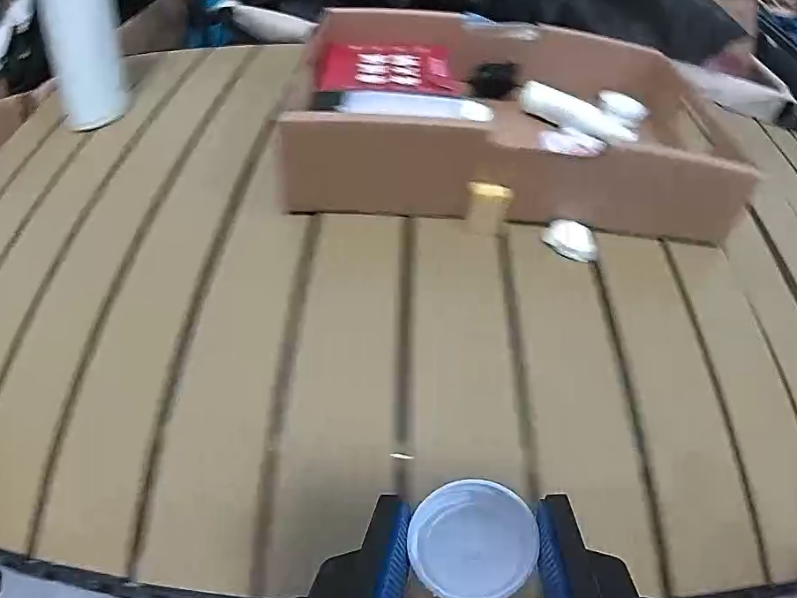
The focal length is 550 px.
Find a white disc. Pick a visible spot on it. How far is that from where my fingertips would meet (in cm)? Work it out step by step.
Where the fingertips would meet: at (469, 518), depth ≈ 13.1 cm
White disc: at (570, 240), depth ≈ 32.3 cm
Ahead = object depth − fingertip depth = 32.3 − 13.1 = 19.2 cm
Right of the fingertips ≈ 6.2 cm
Down from the fingertips ≈ -11.8 cm
Distance = √(ahead² + right² + down²) = √(19.2² + 6.2² + (-11.8)²) = 23.4 cm
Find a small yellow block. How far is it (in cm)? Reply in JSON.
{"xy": [489, 208], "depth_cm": 30.9}
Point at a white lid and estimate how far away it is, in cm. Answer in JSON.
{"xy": [473, 554], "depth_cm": 11.5}
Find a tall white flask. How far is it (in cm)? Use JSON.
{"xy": [78, 22], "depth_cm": 27.5}
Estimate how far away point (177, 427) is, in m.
0.226
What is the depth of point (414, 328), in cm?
27.7
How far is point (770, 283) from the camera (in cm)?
35.0
